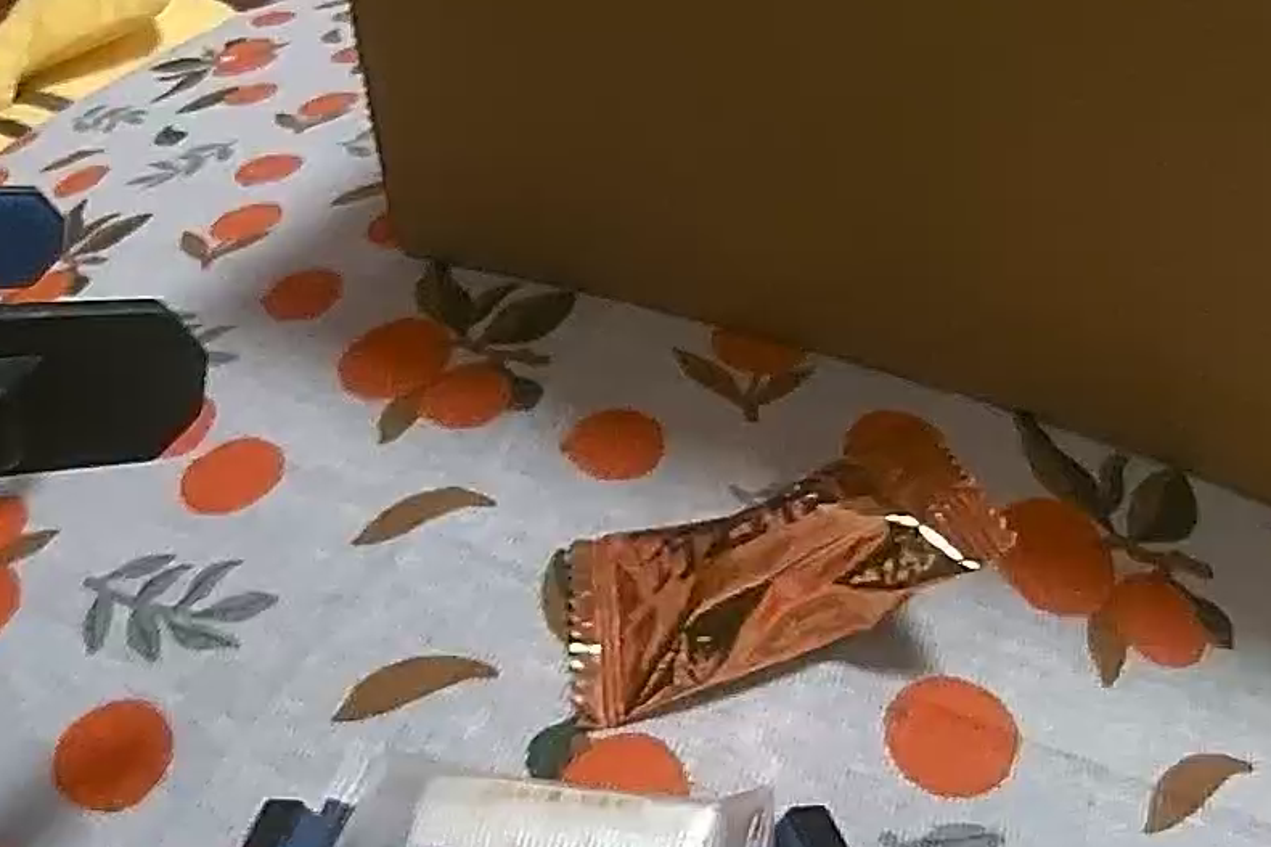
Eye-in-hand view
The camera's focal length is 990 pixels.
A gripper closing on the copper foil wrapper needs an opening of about 0.9 inches.
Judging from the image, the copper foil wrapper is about 2.6 inches long.
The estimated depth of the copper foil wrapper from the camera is 5.6 inches.
